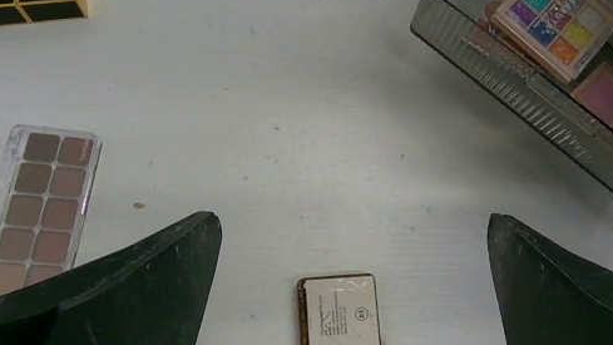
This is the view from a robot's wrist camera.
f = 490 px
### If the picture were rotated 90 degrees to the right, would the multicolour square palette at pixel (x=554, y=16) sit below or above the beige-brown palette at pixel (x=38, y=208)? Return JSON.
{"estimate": "below"}

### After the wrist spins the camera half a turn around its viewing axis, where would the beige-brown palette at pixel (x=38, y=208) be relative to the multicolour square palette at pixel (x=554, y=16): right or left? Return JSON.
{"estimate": "right"}

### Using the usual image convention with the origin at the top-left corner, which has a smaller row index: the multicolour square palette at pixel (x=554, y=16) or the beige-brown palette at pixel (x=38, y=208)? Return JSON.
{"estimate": "the multicolour square palette"}

